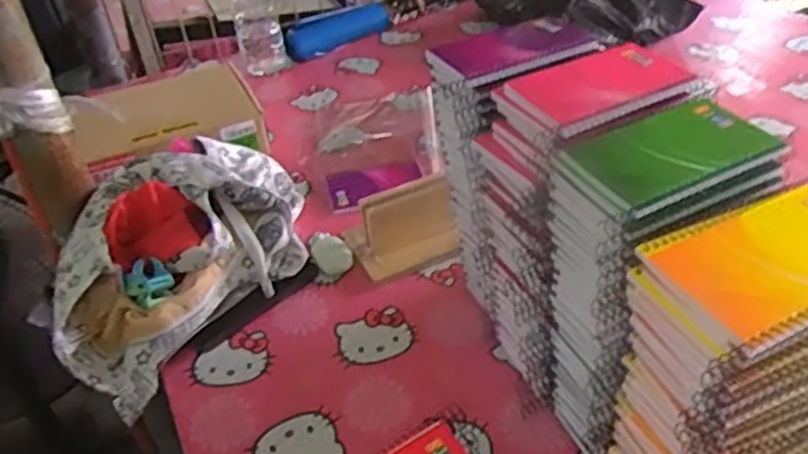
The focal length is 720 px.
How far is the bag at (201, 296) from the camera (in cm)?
81.1
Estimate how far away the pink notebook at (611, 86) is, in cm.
57.6
